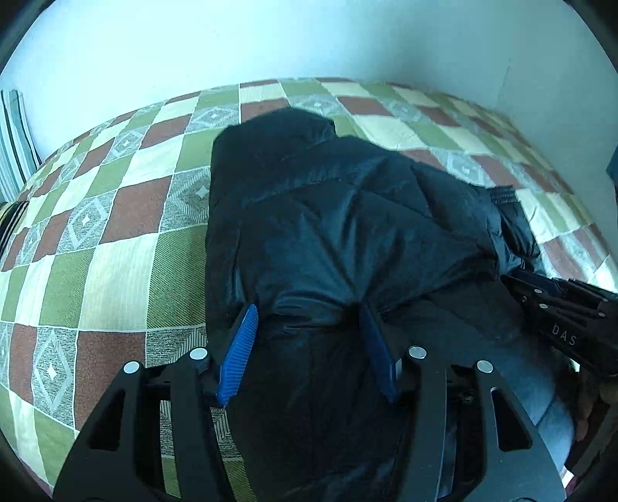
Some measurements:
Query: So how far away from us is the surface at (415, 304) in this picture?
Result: approx. 11.7 centimeters
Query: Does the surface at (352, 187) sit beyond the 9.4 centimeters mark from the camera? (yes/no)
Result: yes
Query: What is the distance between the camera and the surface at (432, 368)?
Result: approx. 6.2 centimeters
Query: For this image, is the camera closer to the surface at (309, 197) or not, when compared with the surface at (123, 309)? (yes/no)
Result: yes
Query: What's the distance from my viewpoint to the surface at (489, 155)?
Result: approx. 36.5 centimeters
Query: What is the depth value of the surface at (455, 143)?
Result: approx. 37.2 centimeters
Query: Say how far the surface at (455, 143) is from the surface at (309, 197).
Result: approx. 41.9 centimeters
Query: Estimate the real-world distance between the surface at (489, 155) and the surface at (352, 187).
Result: approx. 45.1 centimeters
